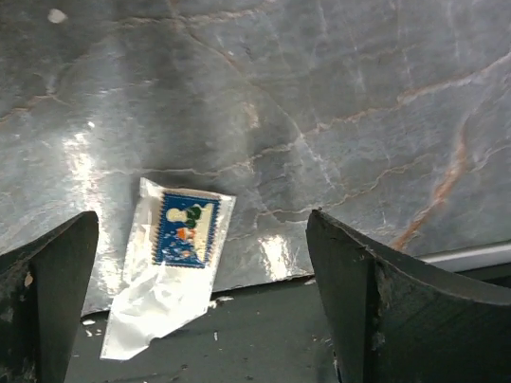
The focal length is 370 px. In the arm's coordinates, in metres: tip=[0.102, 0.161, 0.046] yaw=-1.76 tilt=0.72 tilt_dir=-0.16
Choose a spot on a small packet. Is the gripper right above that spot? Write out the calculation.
Small packet: pixel (180, 224)
Spot straight below the gripper: (203, 202)
Offset right in the picture ~ -0.011 m
Offset up in the picture ~ -0.010 m
Picture right, in the arm's axes = (cos(yaw), sin(yaw)) = (cos(-1.76), sin(-1.76)) = (-0.188, -0.982)
Picture up, in the arm's axes = (-sin(yaw), cos(yaw)) = (0.982, -0.188)
Move = offset right * picture right + offset up * picture up = -0.011 * (-0.188, -0.982) + (-0.010) * (0.982, -0.188) = (-0.008, 0.013) m
New position = tip + move = (0.102, 0.161) + (-0.008, 0.013) = (0.094, 0.174) m
Distance to move = sqrt((-0.008)**2 + 0.013**2) = 0.015 m
Lined up (within 0.02 m)? 0.015 < 0.02, so yes
